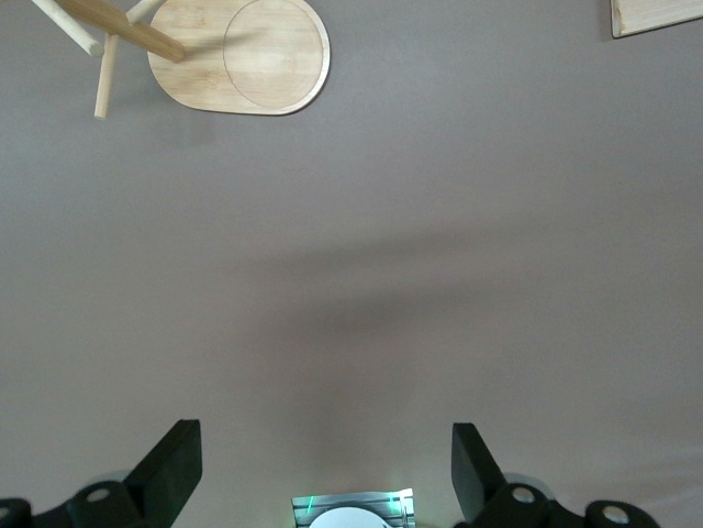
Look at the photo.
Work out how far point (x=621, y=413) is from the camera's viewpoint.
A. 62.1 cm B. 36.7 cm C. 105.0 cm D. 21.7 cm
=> A
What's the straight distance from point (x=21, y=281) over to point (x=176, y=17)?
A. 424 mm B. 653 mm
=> A
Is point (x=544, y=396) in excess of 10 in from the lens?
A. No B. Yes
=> B
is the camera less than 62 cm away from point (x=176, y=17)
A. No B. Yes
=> B
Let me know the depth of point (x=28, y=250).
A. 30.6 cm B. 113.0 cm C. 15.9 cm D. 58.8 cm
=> D
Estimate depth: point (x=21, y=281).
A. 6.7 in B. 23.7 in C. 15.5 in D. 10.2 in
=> B
